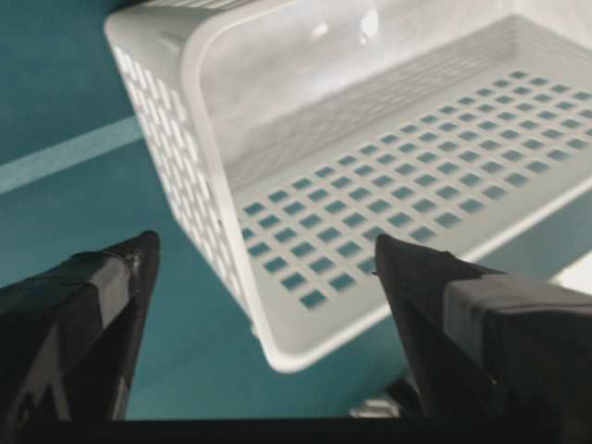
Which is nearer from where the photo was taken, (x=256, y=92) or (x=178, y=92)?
(x=178, y=92)

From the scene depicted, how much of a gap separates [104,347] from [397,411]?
38.1 centimetres

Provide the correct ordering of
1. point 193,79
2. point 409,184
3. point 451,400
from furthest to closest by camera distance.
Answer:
point 409,184, point 193,79, point 451,400

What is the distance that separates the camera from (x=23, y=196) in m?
0.288

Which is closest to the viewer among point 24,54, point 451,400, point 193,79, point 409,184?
point 451,400

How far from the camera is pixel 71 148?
290 mm

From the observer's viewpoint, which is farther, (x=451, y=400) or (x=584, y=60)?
(x=584, y=60)

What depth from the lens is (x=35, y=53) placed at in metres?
0.264

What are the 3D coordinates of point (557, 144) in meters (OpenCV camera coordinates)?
(0.146, -0.040, 0.312)

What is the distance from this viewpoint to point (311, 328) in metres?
0.244

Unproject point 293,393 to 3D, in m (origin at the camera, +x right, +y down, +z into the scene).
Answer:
(0.009, 0.129, 0.441)

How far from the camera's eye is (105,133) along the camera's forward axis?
0.969 ft

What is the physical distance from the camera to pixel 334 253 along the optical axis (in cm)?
27.9

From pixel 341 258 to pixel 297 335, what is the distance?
4.9cm

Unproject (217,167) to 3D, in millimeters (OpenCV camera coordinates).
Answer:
(-21, -17, 190)

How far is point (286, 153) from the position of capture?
340mm

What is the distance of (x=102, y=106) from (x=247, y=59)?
7.8 cm

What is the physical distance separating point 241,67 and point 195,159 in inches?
4.59

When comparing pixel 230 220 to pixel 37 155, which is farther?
pixel 37 155

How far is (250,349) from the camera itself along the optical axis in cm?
40.0

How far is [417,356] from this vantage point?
141 millimetres

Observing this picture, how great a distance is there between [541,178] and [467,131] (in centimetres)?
6.1

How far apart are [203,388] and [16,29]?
24.8cm
